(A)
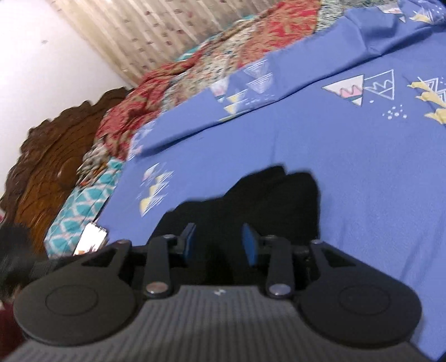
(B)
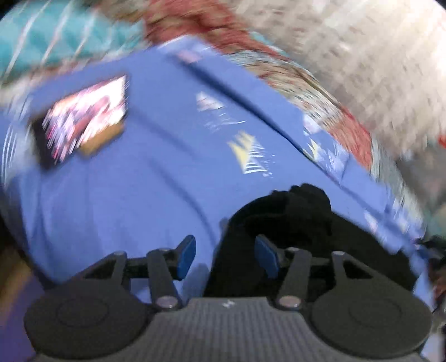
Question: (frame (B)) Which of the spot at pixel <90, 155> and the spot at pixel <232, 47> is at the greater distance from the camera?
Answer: spot at pixel <232, 47>

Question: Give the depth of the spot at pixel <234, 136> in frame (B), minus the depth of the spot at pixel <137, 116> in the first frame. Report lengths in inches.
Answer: -23.5

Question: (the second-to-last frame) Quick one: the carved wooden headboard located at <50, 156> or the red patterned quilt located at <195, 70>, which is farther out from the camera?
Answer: carved wooden headboard

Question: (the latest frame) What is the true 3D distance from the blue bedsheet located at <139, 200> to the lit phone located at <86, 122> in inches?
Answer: 5.0

